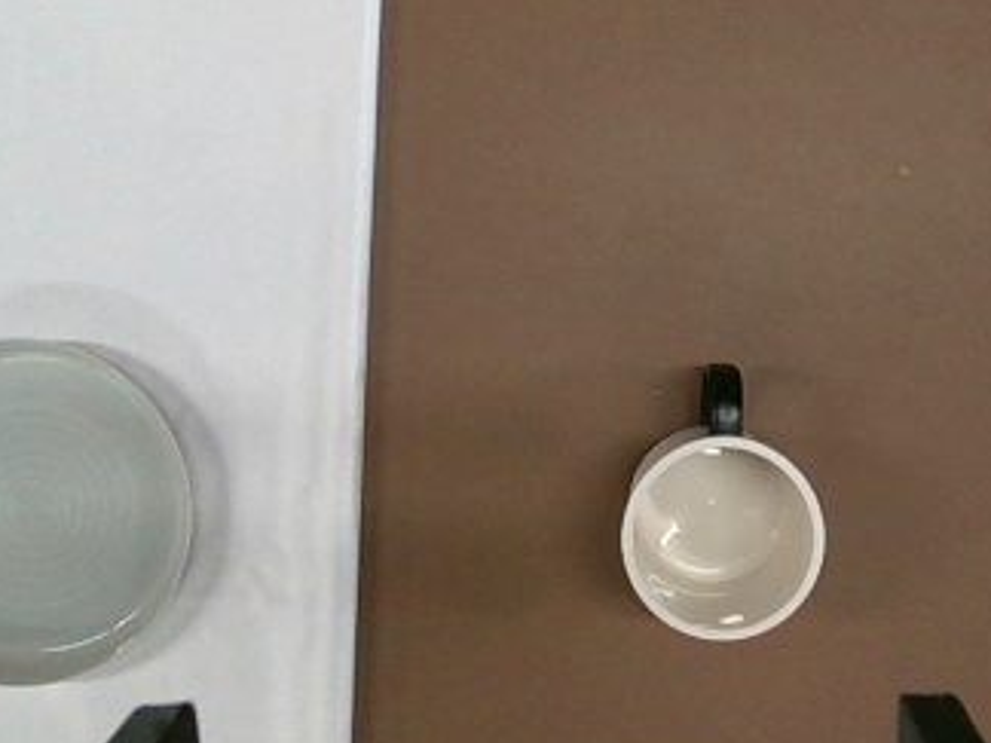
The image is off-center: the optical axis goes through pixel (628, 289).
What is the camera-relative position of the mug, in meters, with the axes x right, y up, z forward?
(0.052, -0.123, 0.625)
